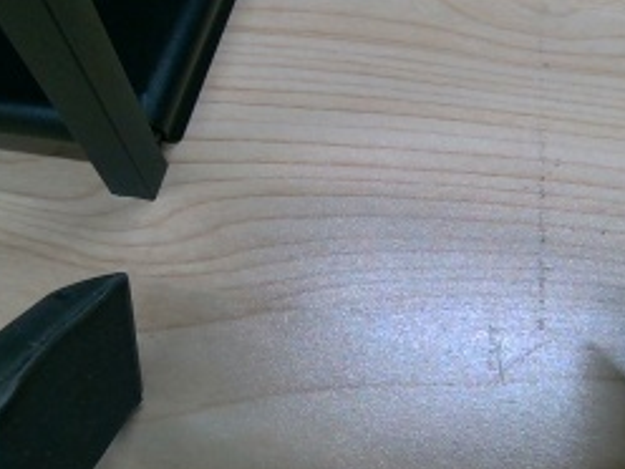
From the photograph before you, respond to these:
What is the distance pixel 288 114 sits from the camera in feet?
0.530

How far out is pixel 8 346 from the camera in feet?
0.224

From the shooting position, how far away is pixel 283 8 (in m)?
0.182

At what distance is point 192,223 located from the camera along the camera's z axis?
5.73 inches

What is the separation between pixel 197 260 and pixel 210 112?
48 millimetres

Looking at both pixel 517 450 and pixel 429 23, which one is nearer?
pixel 517 450

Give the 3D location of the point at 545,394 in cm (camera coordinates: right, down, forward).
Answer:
(5.3, 3.6, 12.0)

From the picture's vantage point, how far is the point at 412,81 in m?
0.166

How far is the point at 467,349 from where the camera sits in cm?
12.6

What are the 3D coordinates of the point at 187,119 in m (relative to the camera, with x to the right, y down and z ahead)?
(-0.035, -0.032, 0.159)

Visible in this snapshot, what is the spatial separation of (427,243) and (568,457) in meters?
0.059

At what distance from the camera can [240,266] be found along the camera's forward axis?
139mm

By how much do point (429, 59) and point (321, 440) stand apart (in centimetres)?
11.7

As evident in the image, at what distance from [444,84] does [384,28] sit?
0.029m

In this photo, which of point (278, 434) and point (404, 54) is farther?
point (404, 54)

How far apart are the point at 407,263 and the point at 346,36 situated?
0.081 m

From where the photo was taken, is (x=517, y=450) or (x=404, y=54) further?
(x=404, y=54)

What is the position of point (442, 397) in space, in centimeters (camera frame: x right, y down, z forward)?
(2.9, 3.7, 12.1)

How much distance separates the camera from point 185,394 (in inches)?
4.88

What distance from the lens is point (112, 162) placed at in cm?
13.4

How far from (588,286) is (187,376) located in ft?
0.325
